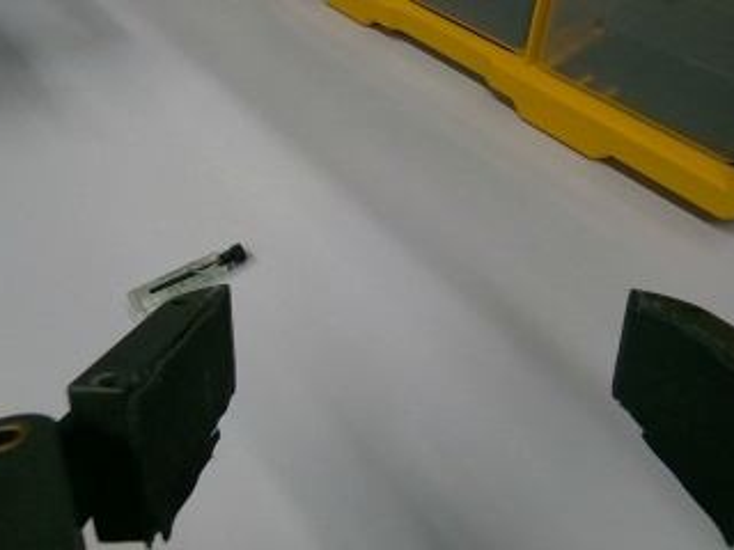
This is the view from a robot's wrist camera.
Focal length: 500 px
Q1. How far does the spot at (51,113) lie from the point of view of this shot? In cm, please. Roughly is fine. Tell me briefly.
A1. It's 31cm away.

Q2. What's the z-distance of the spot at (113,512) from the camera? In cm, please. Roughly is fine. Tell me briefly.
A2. It's 7cm away.

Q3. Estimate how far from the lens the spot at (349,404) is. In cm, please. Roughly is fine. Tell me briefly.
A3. Estimated at 19cm.

